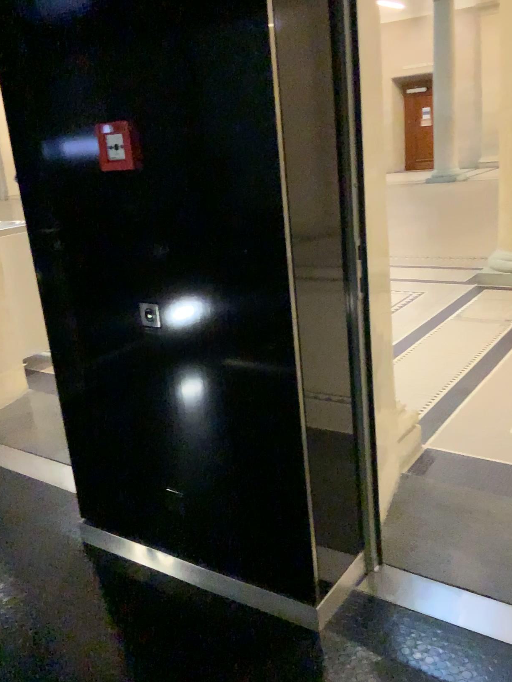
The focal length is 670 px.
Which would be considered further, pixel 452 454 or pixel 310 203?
pixel 452 454

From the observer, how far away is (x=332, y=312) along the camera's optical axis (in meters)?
1.90

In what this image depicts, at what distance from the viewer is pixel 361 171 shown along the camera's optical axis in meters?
2.02

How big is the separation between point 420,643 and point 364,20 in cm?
194

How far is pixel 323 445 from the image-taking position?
193cm

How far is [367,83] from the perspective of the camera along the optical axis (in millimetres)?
2161

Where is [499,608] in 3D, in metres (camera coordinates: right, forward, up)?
(0.74, 2.04, -0.81)

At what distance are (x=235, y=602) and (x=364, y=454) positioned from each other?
64cm

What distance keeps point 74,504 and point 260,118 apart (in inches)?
75.6

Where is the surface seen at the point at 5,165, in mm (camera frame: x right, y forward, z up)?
(-1498, 3972, 1051)

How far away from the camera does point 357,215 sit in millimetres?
1941

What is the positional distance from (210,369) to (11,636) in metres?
1.10

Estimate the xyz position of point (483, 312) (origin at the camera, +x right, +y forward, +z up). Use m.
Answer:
(1.64, 4.81, 0.20)

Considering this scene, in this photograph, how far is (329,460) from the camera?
76.8 inches

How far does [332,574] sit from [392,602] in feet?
0.88

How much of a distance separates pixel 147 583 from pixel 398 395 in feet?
5.97

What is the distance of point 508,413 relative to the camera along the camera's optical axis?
3.30 metres

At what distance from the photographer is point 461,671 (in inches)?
72.4

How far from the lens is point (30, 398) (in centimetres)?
417
